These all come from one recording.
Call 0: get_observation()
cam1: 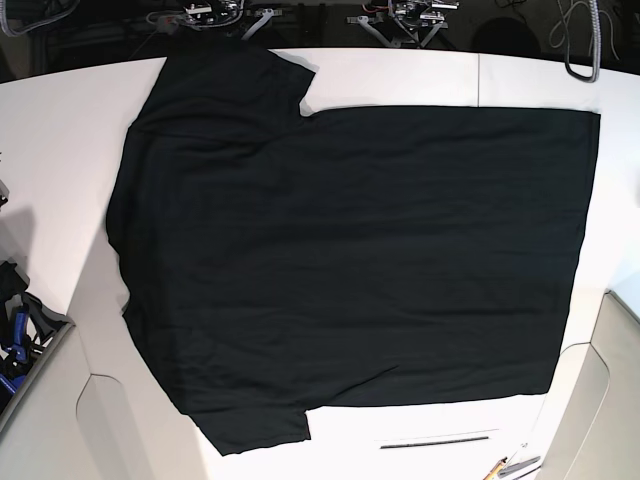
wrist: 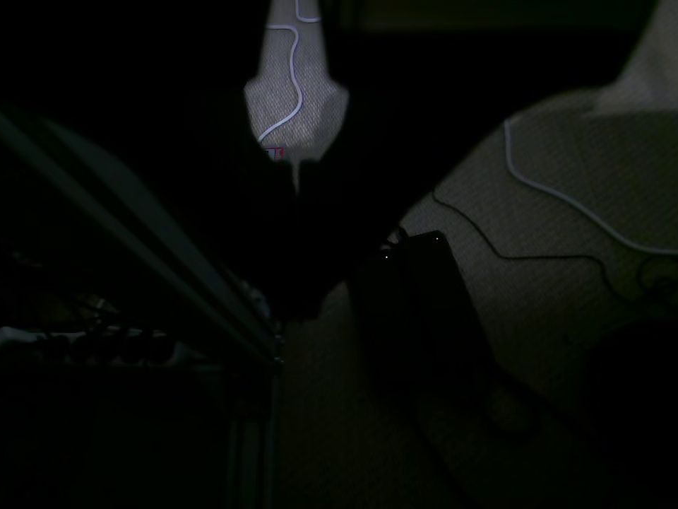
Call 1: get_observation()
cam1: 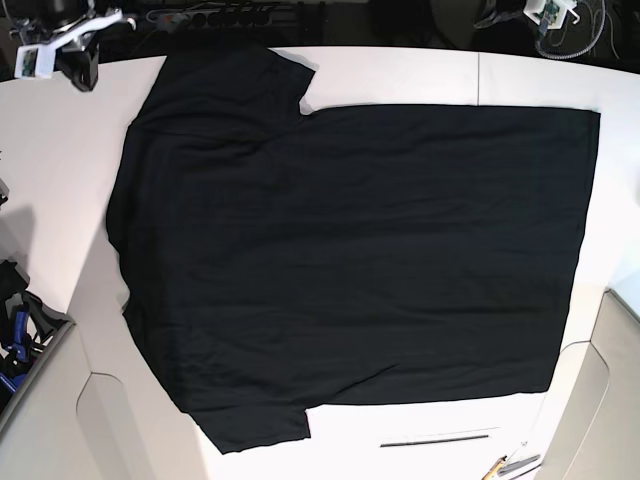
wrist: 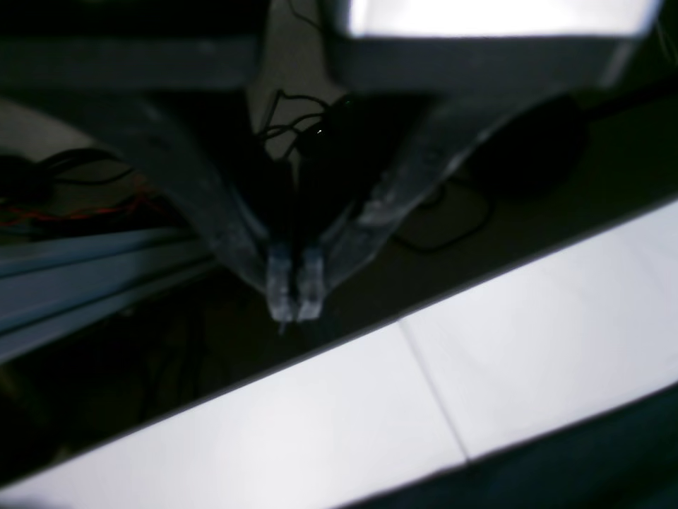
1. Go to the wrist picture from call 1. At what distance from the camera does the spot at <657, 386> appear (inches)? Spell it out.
Six inches
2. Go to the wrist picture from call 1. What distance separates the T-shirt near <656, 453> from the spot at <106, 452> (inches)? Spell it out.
Ten inches
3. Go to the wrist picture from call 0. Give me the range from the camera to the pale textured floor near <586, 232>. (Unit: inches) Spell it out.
Twenty-four inches
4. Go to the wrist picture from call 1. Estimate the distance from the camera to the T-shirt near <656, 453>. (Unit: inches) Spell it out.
Seven inches
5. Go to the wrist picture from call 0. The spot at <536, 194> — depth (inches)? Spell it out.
Twenty-five inches
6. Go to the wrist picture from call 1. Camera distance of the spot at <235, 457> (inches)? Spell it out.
Seven inches
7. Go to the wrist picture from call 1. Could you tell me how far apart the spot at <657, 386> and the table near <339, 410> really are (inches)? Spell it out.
Five inches
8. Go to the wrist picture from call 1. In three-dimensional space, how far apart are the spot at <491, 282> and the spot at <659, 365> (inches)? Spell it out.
Three inches
